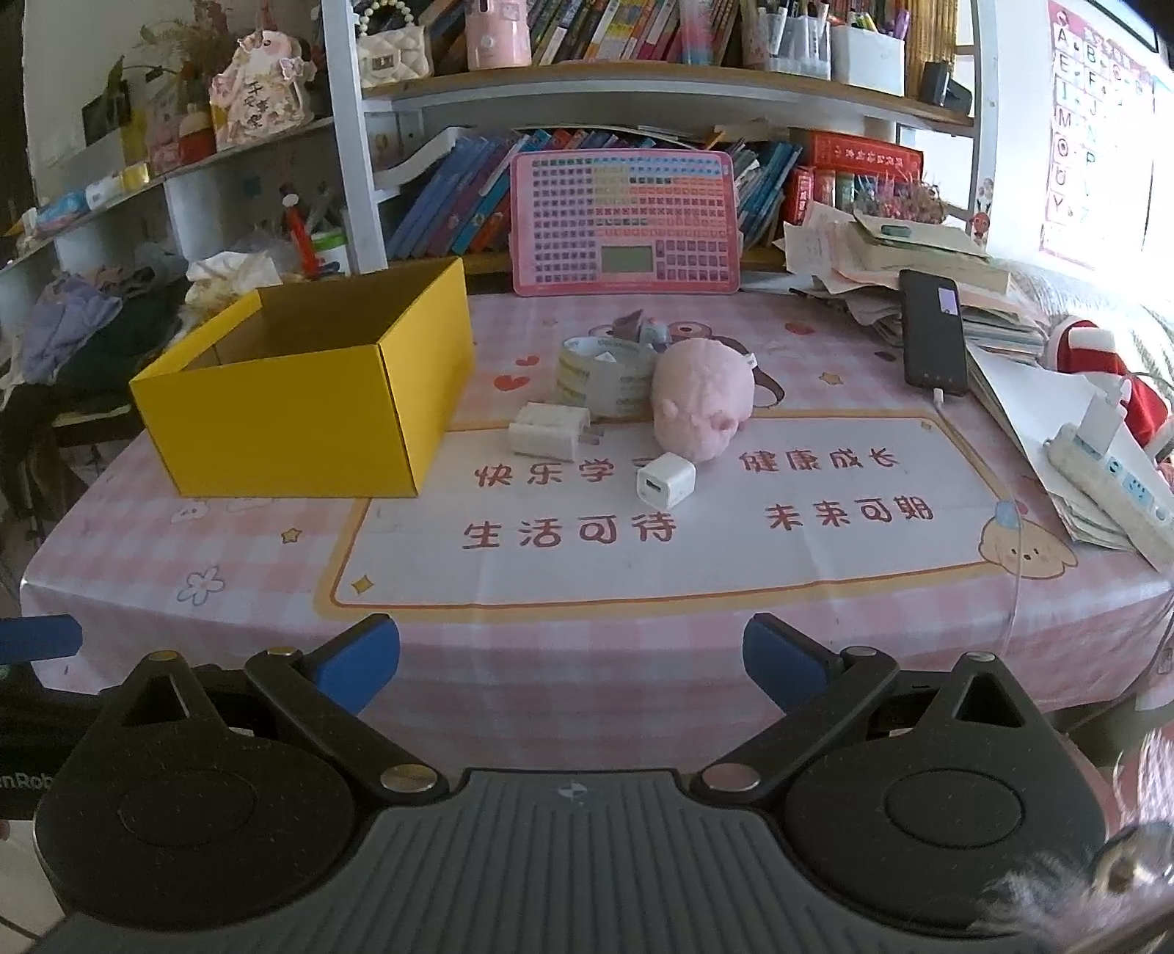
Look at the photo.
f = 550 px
| the white plug adapter est. width | 55 mm |
| breadth of the small white USB charger cube | 41 mm |
| the pink toy keyboard tablet located at (624,224) distance from the black phone located at (932,335) | 429 mm |
| farther item, the white plug adapter vs the pink toy keyboard tablet | the pink toy keyboard tablet |
| farther from camera (the black phone vs the pink plush pig) | the black phone |
| Euclidean the pink plush pig located at (701,404)–the small white USB charger cube located at (665,479) | 59 mm |
